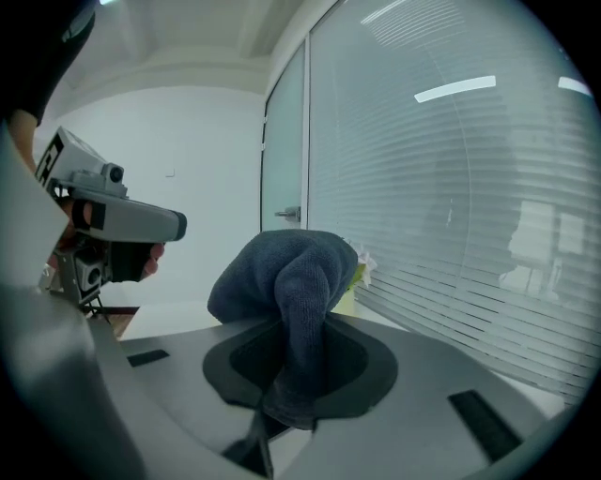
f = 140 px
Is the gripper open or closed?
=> The gripper is closed on the dark blue fabric item.
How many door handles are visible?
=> One
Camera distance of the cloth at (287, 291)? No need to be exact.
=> 82 millimeters
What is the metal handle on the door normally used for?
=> It is used to open and close the door.
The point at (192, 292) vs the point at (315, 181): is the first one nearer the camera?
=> No
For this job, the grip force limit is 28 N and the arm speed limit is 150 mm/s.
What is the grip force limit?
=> 28 N
